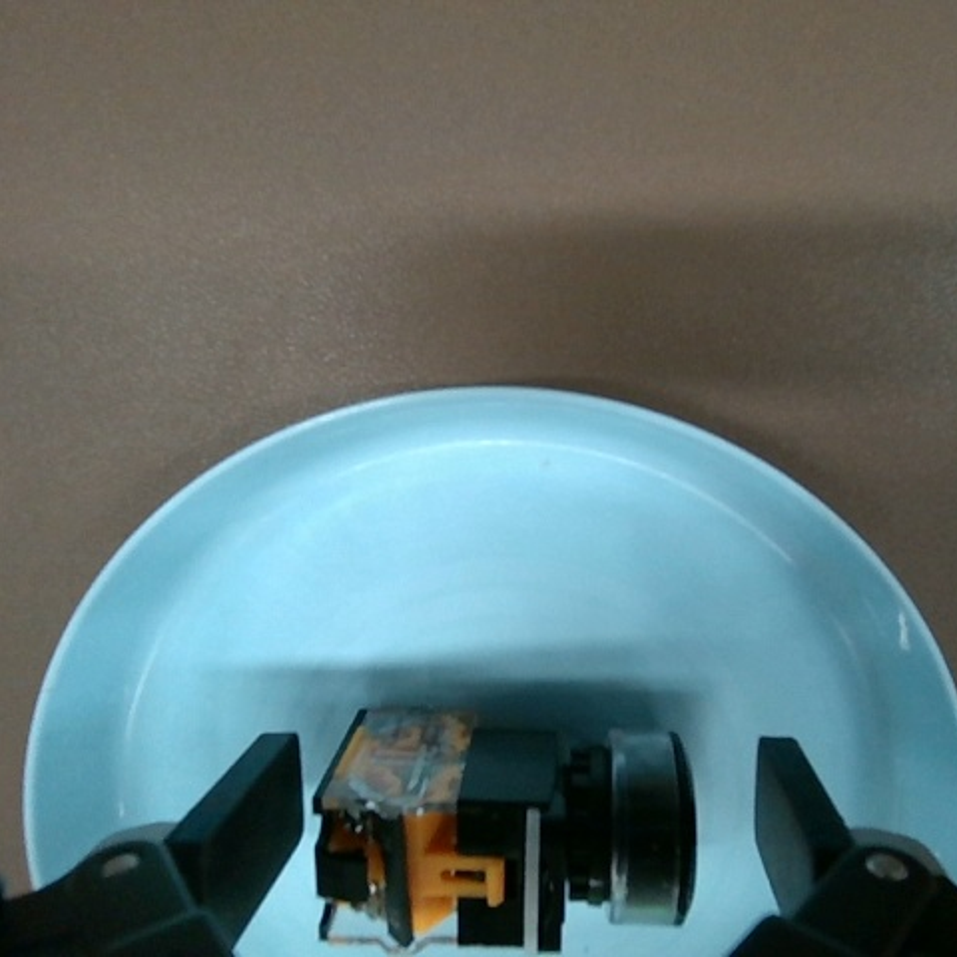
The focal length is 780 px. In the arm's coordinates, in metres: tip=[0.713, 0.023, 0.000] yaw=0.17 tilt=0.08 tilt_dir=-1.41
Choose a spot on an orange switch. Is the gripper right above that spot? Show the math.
Orange switch: at (501, 830)
Going straight down, the gripper lands at: (528, 779)
Gap right in the picture ≈ -0.002 m
Gap up in the picture ≈ 0.008 m (as if seen from straight overhead; perspective puts the point's pixel below the landing spot)
Picture right, in the arm's axes = (cos(yaw), sin(yaw)) = (cos(0.17), sin(0.17)) = (0.986, 0.169)
Picture up, in the arm's axes = (-sin(yaw), cos(yaw)) = (-0.169, 0.986)
Move = gap right × picture right + gap up × picture up = -0.002 × (0.986, 0.169) + 0.008 × (-0.169, 0.986) = (-0.003, 0.008) m
Goal = tip + move = (0.713, 0.023) + (-0.003, 0.008) = (0.710, 0.031) m
Distance to move = √((-0.003)² + 0.008²) = 0.009 m
Lined up (within 0.02 m)? 0.009 < 0.02, so yes
